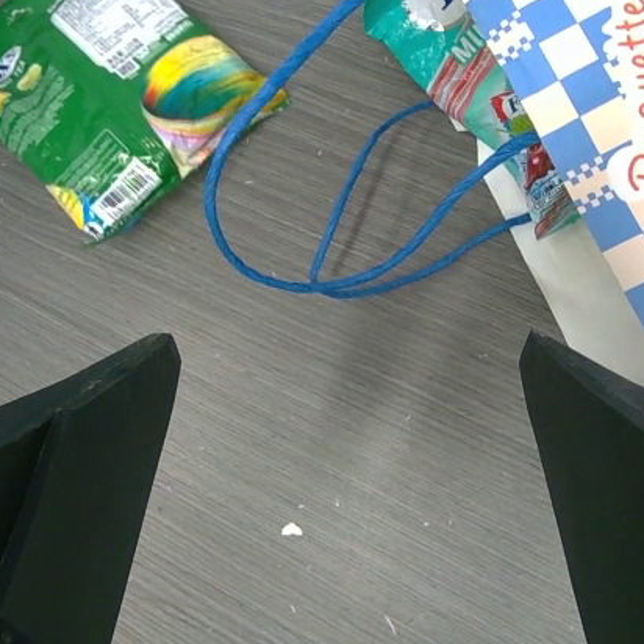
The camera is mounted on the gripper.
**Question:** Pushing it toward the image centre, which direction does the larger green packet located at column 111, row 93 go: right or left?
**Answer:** Right.

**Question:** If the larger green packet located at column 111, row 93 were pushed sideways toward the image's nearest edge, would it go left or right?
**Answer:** Left.

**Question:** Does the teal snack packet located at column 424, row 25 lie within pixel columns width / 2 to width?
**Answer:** Yes.

